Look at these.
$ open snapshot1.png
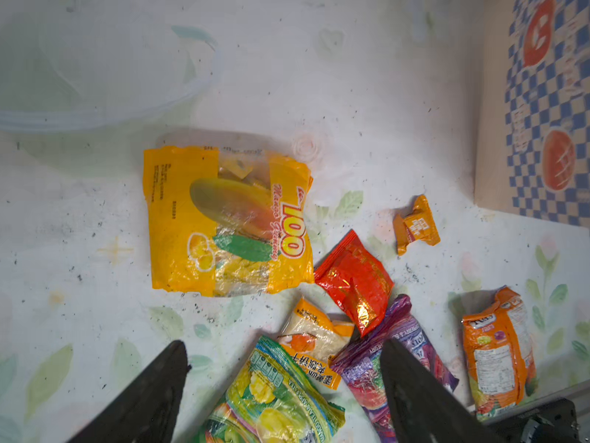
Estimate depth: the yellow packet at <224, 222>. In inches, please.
8.9 inches
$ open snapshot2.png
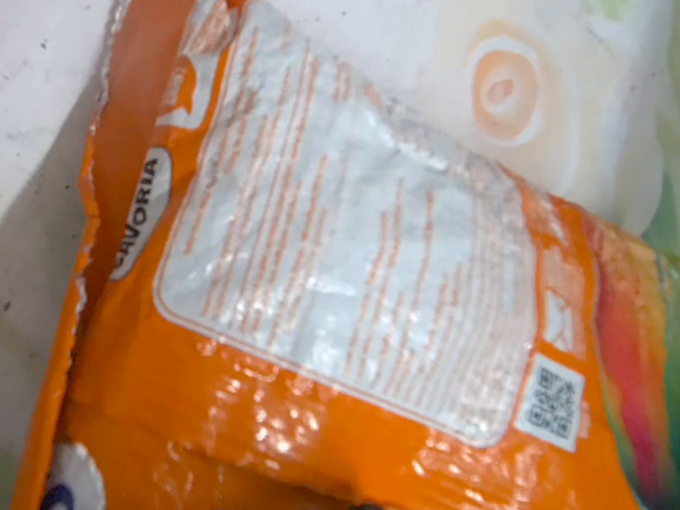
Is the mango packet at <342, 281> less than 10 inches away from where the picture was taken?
Yep
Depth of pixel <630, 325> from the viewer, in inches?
5.4 inches
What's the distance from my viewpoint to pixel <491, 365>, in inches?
4.5 inches
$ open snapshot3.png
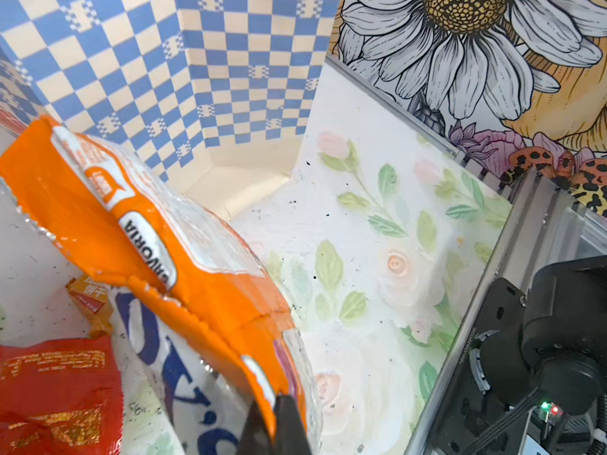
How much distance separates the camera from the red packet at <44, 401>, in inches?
10.0 inches
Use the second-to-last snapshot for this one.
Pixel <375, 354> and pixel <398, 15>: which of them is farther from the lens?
Pixel <398, 15>
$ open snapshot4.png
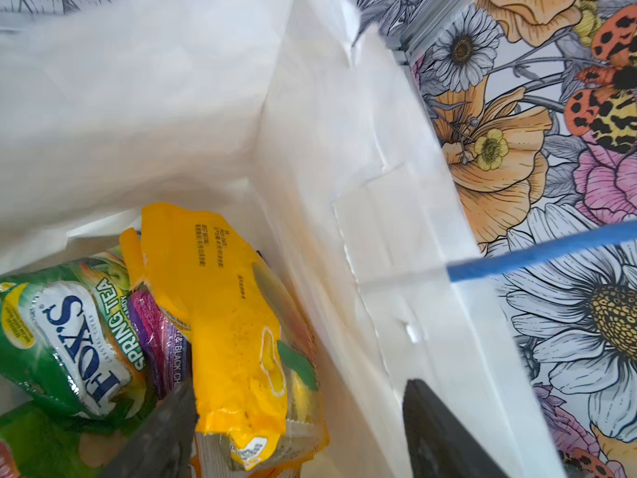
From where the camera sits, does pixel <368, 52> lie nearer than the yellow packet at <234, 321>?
Yep
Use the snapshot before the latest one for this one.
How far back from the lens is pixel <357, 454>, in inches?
13.0 inches
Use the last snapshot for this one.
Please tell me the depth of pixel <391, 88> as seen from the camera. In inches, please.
3.9 inches
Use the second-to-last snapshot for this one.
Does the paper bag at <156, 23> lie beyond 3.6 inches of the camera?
Yep
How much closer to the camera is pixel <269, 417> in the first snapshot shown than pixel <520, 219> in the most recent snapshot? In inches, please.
10.4 inches
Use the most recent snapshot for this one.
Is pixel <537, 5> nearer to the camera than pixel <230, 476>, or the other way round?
Pixel <230, 476>
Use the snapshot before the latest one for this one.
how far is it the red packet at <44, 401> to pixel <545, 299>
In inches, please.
14.4 inches
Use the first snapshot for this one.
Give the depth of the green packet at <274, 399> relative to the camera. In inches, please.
10.5 inches
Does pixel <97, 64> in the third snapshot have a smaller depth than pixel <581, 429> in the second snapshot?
Nope
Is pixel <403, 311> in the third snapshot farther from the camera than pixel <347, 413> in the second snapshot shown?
Yep
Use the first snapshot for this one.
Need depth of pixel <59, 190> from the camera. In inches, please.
9.5 inches
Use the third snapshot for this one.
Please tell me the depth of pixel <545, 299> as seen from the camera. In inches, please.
12.0 inches
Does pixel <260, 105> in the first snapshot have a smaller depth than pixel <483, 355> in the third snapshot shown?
Yep
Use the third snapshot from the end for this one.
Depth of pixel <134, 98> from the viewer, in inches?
4.1 inches
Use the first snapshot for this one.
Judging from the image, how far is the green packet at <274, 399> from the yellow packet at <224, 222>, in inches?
7.2 inches
